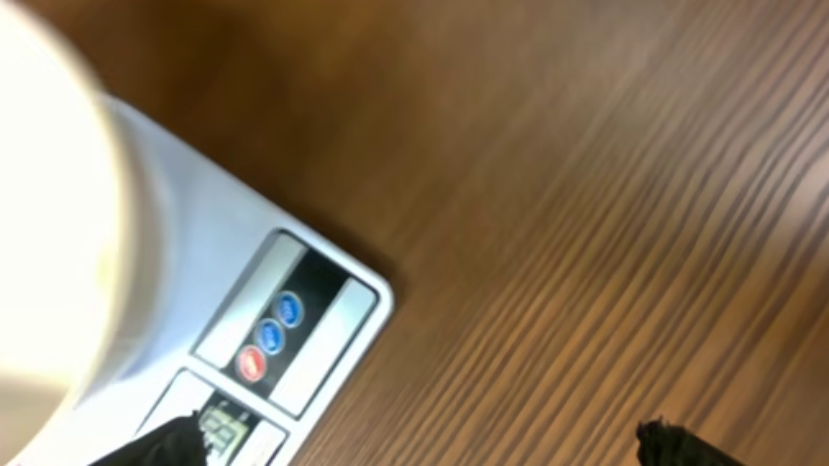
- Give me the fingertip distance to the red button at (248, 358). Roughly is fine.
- About 16cm straight-line.
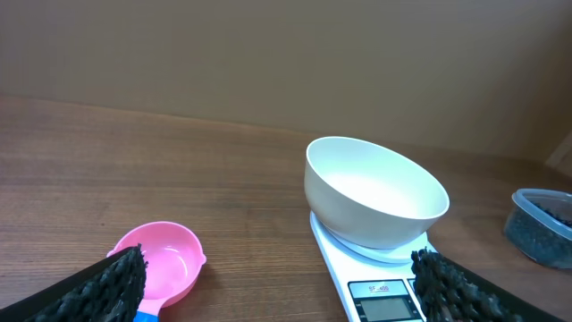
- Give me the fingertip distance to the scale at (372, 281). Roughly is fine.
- About 23cm straight-line.
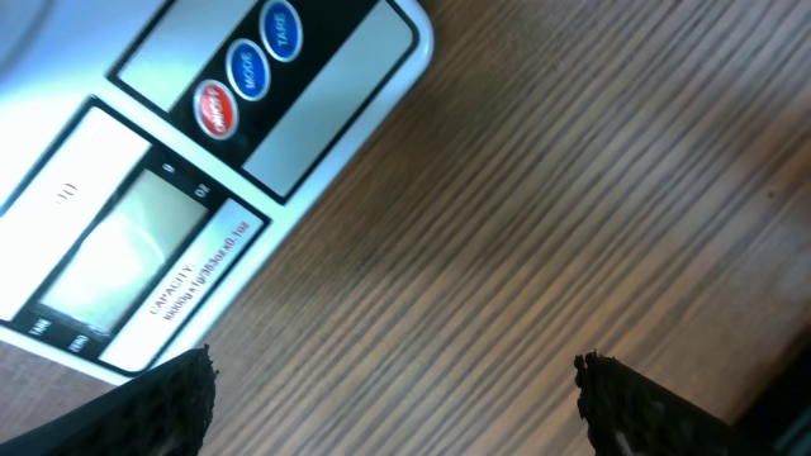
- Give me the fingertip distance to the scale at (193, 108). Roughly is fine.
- About 9cm straight-line.
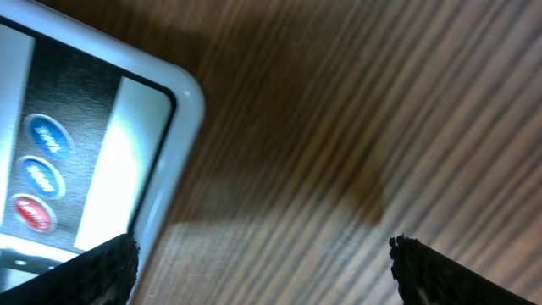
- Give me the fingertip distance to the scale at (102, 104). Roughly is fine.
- About 7cm straight-line.
